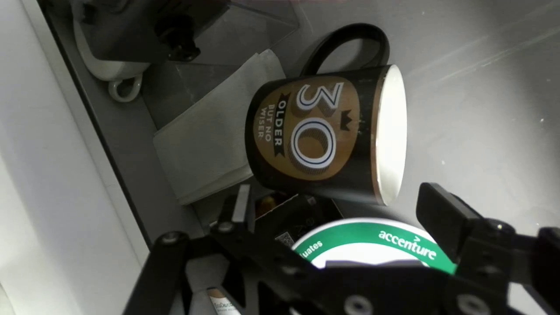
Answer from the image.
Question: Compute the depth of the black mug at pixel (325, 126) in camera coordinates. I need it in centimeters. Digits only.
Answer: 17.3

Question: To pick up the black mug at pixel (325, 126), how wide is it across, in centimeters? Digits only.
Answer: 11.8

